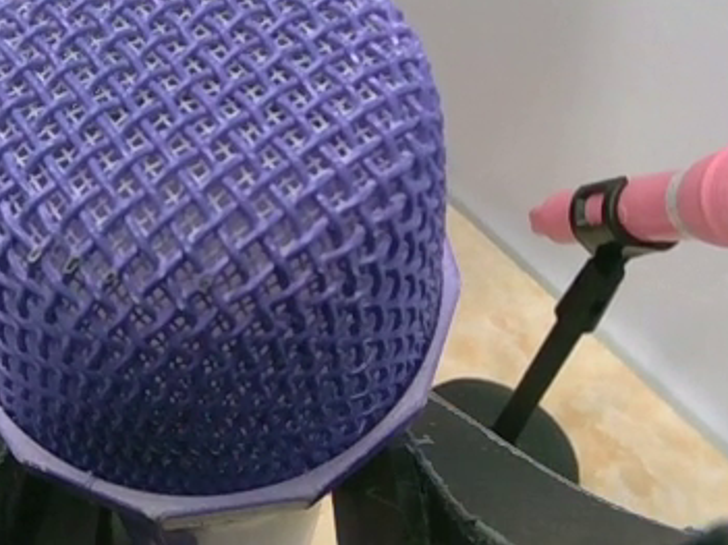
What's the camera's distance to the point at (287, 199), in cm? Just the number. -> 7.7
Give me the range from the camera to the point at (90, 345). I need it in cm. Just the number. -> 7.7
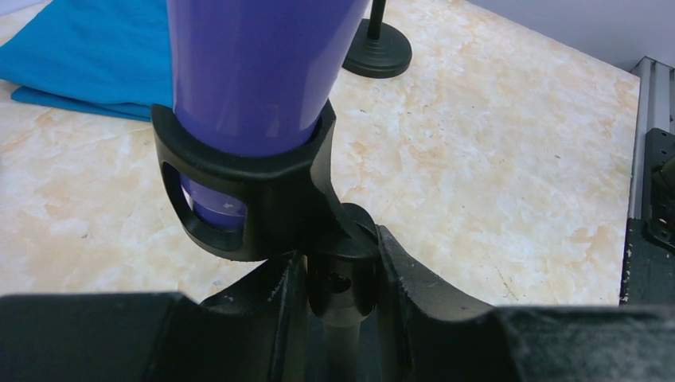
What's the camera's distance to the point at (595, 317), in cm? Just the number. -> 3.3
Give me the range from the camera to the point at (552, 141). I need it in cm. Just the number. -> 41.6
